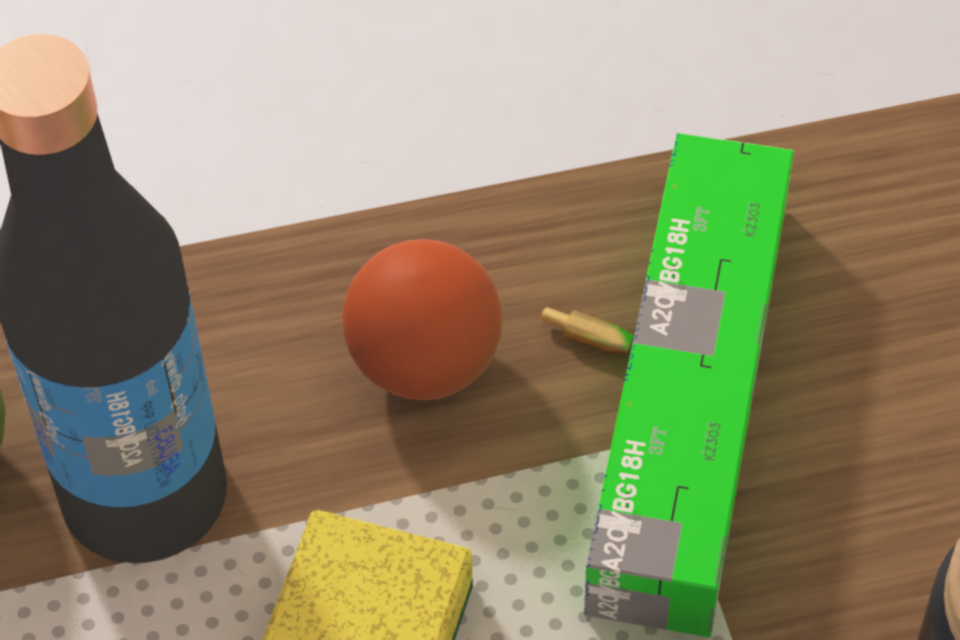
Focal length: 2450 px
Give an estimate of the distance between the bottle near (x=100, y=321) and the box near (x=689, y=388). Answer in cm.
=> 22.0 centimetres
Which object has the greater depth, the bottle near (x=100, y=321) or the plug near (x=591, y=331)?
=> the plug
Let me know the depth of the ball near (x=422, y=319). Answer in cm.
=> 85.3 centimetres
